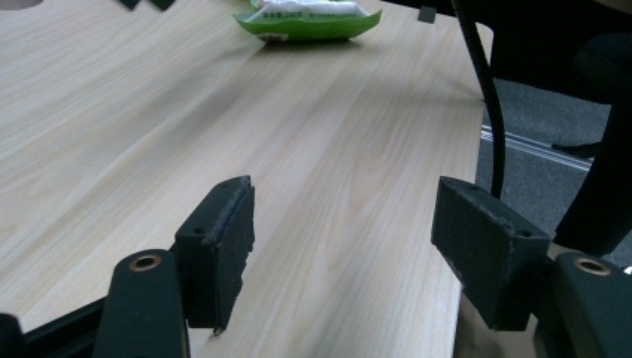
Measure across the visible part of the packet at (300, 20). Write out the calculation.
Actual span ~ 14.1 cm
Endpoints: (237, 20), (379, 20)
Span in pixels = 379 - 237 = 142 px
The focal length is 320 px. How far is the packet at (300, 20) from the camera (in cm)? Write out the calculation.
Depth = focal length * actual span / span in pixels = 320 * 14.1 / 142 = 31.8 cm
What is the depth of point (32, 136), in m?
0.228
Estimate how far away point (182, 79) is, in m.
0.286
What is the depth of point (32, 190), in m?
0.197
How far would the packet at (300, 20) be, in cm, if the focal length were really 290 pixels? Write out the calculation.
Depth = focal length * actual span / span in pixels = 290 * 14.1 / 142 = 28.8 cm
